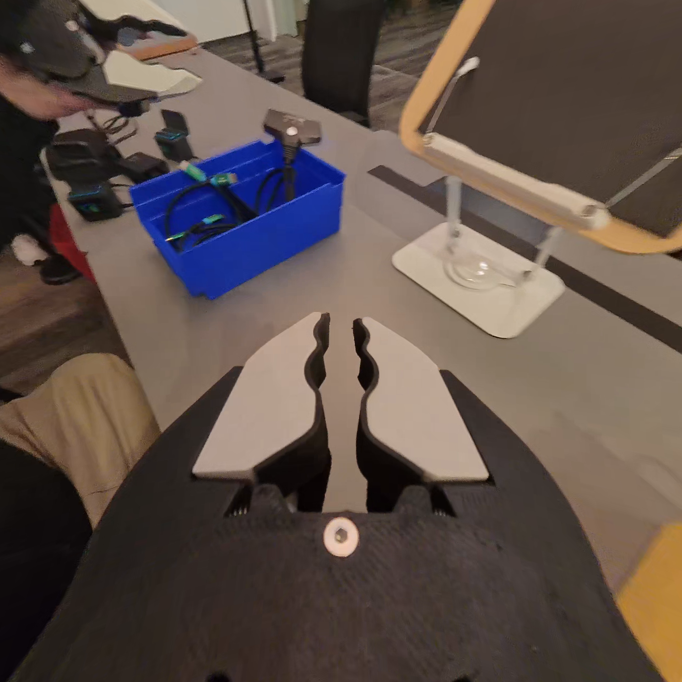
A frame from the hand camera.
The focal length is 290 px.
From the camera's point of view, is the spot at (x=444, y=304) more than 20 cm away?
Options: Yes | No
Yes
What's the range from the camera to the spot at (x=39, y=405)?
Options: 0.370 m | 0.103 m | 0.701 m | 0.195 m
0.370 m
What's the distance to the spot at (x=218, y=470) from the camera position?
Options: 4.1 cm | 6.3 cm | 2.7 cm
6.3 cm
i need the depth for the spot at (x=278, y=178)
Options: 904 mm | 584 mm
584 mm
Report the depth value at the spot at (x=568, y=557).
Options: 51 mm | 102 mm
51 mm
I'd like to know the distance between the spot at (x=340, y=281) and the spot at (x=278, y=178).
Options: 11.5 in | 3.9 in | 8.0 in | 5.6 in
11.5 in
